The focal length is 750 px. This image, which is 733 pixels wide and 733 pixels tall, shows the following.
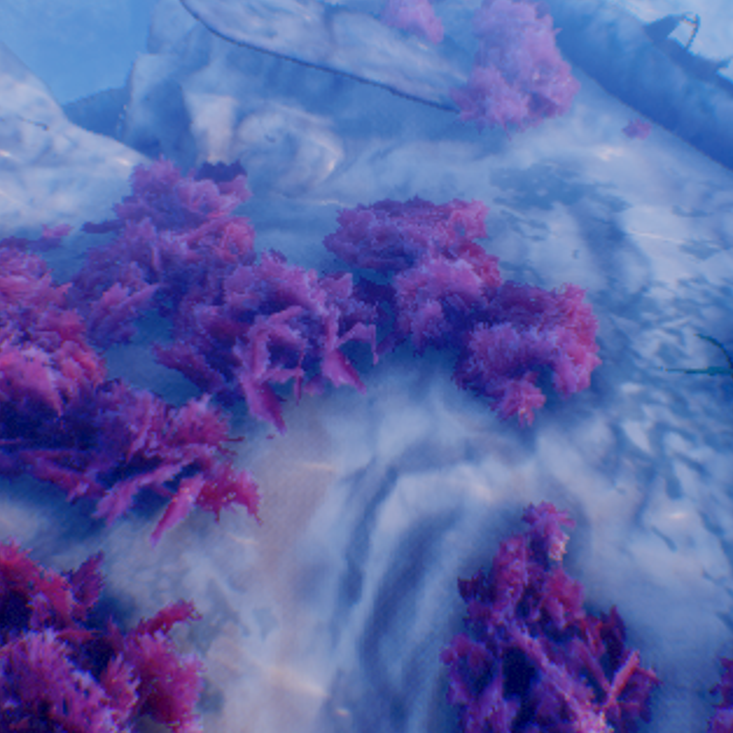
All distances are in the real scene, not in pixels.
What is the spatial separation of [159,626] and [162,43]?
9.57 m

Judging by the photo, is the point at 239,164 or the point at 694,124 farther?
the point at 694,124

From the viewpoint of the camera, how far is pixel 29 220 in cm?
775

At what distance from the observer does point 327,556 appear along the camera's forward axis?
15.7ft

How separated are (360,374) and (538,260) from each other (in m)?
2.37

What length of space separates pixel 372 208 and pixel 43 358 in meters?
3.62

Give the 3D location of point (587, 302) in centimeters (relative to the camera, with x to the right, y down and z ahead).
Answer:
(181, -55, 607)

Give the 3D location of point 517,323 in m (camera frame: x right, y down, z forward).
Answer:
(1.18, -0.36, 5.81)

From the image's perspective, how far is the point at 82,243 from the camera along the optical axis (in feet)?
25.3

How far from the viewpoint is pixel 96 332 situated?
613 centimetres

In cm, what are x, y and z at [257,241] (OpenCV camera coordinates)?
(-115, -136, 784)

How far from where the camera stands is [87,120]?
10569 mm

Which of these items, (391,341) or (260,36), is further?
(260,36)

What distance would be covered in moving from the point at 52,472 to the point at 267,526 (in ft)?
4.40

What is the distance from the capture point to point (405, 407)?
220 inches

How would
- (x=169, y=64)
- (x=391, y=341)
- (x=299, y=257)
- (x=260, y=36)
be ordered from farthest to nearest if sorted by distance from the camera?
(x=169, y=64), (x=260, y=36), (x=299, y=257), (x=391, y=341)

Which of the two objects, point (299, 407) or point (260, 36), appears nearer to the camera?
point (299, 407)

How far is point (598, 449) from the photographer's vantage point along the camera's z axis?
212 inches

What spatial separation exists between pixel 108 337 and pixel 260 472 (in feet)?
6.69

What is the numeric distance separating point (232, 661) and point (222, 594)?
40 centimetres

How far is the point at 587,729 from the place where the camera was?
3874mm

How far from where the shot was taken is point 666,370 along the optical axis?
592 centimetres

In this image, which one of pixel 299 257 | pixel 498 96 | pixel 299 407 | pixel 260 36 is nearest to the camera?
pixel 299 407
